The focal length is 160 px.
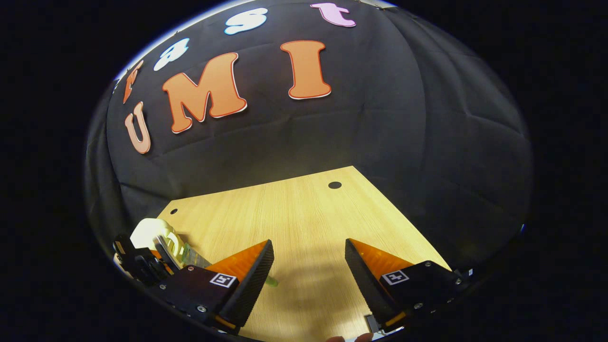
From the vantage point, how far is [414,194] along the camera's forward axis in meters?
0.675

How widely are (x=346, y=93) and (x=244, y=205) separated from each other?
25.46 inches

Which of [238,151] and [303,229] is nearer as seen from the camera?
[303,229]

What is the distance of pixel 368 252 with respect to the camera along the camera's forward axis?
0.364ft

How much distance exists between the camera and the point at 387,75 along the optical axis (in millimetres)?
441

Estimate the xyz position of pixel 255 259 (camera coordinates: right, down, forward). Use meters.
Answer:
(-0.042, 0.082, 0.108)

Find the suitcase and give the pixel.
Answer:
(149, 230)

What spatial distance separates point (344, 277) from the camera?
25.5 cm

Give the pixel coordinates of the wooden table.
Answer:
(294, 213)

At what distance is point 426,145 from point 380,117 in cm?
26.2

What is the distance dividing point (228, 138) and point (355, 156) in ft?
1.871

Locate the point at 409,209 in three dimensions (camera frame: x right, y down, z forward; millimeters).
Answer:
(621, 232, 727)

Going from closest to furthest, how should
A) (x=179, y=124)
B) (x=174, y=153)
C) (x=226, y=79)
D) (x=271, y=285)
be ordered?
1. (x=271, y=285)
2. (x=226, y=79)
3. (x=179, y=124)
4. (x=174, y=153)

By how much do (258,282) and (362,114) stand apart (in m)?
0.677

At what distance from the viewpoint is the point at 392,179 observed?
69.0cm

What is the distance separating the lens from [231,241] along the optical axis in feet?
1.305

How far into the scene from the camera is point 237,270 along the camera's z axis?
8.5 centimetres

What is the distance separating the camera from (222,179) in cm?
64.9

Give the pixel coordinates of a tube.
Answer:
[192, 256]
